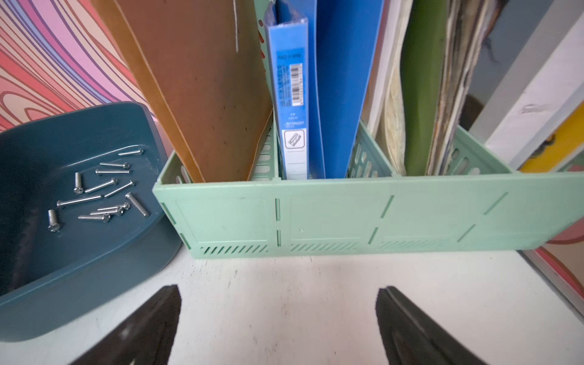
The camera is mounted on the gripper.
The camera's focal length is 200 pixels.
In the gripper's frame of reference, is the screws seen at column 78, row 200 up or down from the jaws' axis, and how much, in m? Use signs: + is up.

-0.038

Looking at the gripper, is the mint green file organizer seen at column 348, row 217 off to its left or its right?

right

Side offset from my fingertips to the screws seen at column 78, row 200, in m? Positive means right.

-0.243

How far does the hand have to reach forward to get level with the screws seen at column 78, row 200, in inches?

5.6

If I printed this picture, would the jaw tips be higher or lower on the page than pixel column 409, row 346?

higher

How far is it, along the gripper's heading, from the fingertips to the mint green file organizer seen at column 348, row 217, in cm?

7.3

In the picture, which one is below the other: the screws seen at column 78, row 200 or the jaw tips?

the jaw tips

